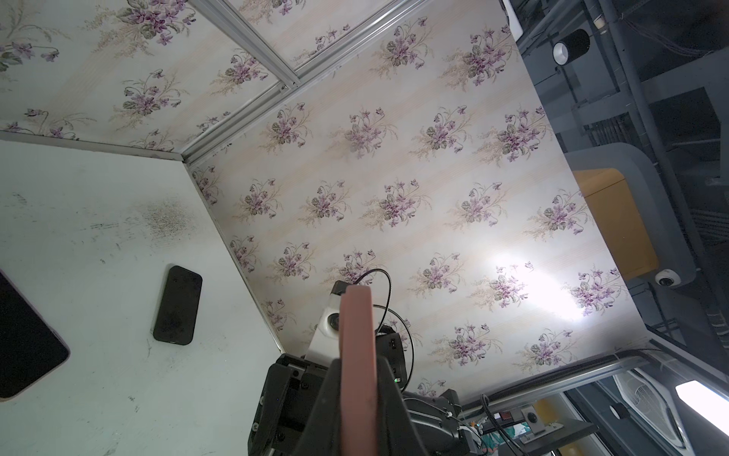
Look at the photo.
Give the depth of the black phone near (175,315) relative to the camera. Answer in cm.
51.9 cm
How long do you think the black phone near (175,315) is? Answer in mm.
148 mm
